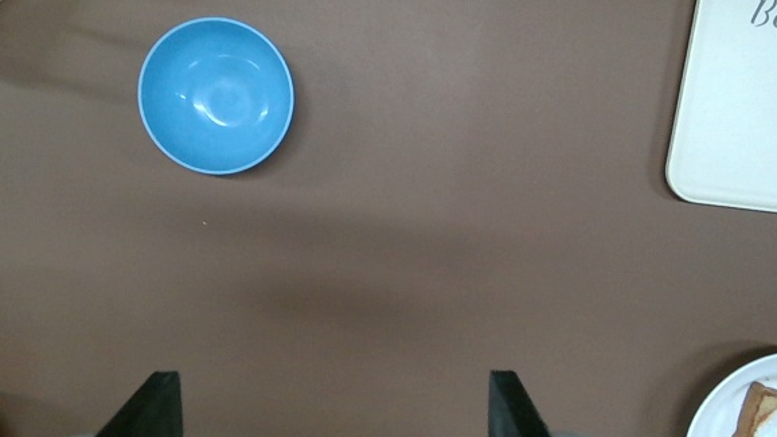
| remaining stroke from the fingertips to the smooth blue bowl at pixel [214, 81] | 33 centimeters |
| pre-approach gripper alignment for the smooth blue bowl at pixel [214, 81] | Left by 13 centimeters, up by 13 centimeters |
